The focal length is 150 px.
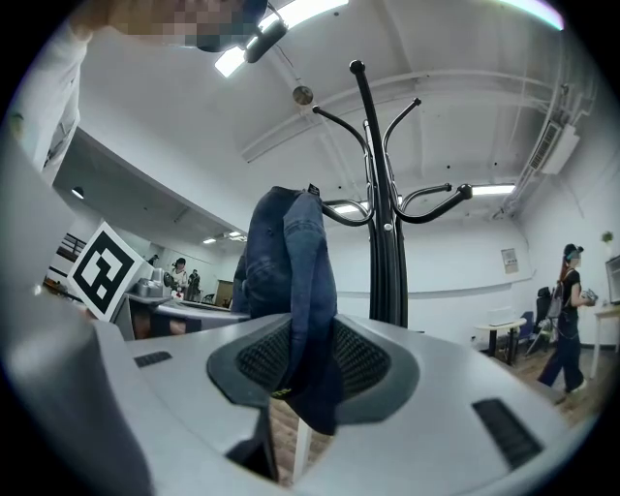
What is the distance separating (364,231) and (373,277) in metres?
3.681

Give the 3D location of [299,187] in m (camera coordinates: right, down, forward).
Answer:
(-0.267, -1.238, 3.016)

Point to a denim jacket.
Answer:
(286, 261)

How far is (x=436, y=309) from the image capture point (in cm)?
226.4

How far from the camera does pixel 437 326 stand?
2.134m

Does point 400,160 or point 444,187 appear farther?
point 400,160

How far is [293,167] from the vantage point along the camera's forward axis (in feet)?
8.270

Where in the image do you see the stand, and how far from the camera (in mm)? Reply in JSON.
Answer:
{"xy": [387, 242], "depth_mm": 193}

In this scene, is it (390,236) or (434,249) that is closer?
(390,236)

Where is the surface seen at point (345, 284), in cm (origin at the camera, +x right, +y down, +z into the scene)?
(80.8, 96.2, 346.0)

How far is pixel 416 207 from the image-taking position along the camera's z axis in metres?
2.742

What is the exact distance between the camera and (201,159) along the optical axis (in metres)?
1.784

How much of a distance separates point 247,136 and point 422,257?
4.058 metres

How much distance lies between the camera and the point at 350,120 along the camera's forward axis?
153.4 centimetres

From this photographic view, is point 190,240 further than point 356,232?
Yes

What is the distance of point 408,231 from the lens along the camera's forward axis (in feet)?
9.971

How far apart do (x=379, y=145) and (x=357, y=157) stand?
8.012 ft

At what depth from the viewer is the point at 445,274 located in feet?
7.740

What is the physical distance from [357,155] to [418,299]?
299.5 cm
